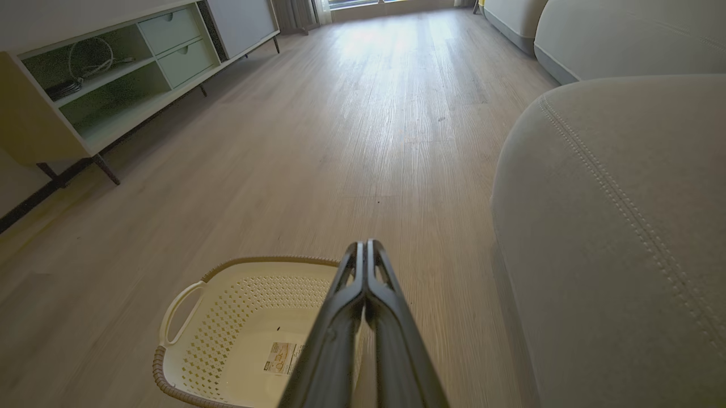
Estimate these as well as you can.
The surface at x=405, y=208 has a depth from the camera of 78.3 cm.
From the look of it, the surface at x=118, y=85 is 140.4 cm from the camera.
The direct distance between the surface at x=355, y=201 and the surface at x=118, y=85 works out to 148.4 cm.
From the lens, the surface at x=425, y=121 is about 115.4 cm away.
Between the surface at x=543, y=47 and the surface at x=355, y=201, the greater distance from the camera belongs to the surface at x=543, y=47.
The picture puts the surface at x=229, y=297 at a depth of 50.8 cm.
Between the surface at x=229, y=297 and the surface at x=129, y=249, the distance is 56.3 cm.
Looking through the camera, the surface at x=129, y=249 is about 83.0 cm away.
